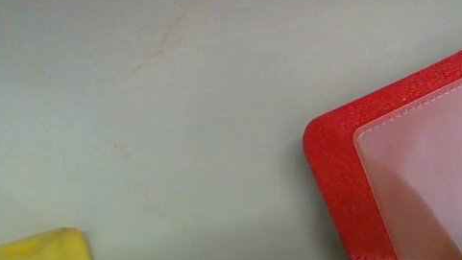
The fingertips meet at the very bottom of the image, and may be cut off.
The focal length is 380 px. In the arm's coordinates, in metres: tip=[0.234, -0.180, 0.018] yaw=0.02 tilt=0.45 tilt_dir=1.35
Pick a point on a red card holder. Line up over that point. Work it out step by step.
Red card holder: pixel (459, 147)
Where the gripper would land: (271, 243)
Gap right in the image ≈ 0.050 m
Gap up in the image ≈ 0.024 m
Image right, in the arm's axes = (cos(yaw), sin(yaw)) = (cos(0.02), sin(0.02)) = (1.000, 0.020)
Image up, in the arm's axes = (-sin(yaw), cos(yaw)) = (-0.020, 1.000)
Move = gap right × image right + gap up × image up = 0.050 × (1.000, 0.020) + 0.024 × (-0.020, 1.000) = (0.050, 0.025) m
Target = tip + move = (0.234, -0.180) + (0.050, 0.025) = (0.284, -0.155) m
Distance to move = √(0.050² + 0.025²) = 0.056 m
Lined up already (within 0.02 m)? 0.056 ≥ 0.02, so no
